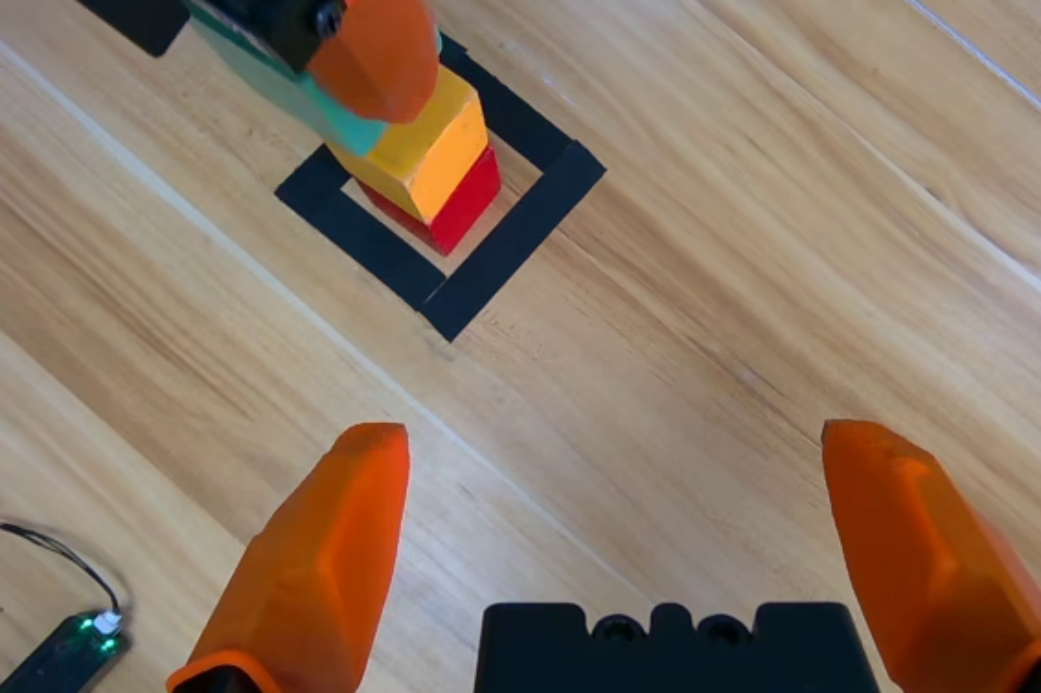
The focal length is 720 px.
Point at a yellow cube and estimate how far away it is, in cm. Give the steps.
Location: (418, 162)
Opposite edges: (375, 190), (459, 78)
Size in pixels = sqrt((459 - 375)^2 + (190 - 78)^2) = 140 px
Actual size ≈ 4.9 cm
Depth = focal length * actual size / size in pixels = 720 * 4.9 / 140 = 25.2 cm
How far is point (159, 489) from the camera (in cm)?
29.7
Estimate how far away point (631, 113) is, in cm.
31.9
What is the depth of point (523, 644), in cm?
7.9
